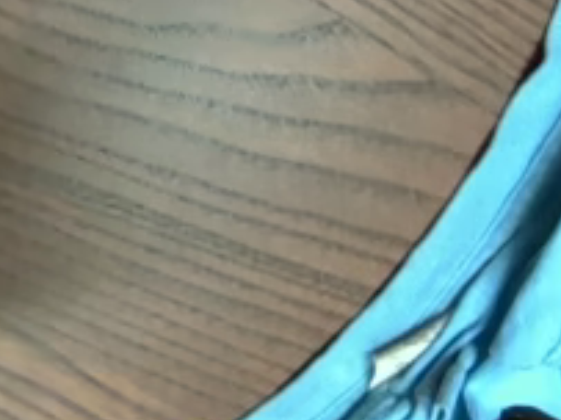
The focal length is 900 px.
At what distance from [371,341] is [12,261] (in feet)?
0.36

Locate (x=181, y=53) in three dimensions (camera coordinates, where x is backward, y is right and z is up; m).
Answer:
(-0.247, -0.027, 0.043)

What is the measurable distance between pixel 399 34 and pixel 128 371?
12.4 centimetres

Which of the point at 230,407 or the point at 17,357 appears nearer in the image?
the point at 17,357

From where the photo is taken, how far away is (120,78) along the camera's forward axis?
243mm

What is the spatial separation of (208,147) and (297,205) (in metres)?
0.03

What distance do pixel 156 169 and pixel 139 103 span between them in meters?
0.02

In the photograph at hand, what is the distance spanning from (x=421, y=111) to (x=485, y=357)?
7.5cm

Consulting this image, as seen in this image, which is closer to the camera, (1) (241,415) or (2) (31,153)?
(2) (31,153)

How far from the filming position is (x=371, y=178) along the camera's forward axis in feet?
0.90

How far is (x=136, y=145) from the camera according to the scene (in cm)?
24.8

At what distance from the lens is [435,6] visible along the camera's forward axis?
27.0 centimetres

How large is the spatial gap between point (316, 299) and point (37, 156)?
0.09 metres

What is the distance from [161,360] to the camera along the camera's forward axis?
26.5cm

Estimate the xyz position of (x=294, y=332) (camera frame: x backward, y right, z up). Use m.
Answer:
(-0.277, 0.003, -0.036)

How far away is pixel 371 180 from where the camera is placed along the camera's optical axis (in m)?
0.28

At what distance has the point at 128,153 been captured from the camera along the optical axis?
0.25 meters

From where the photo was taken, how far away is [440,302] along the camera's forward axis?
290 mm

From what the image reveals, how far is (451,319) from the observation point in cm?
29.0

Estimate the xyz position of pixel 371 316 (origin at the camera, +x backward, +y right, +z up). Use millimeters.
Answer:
(-284, 25, -31)
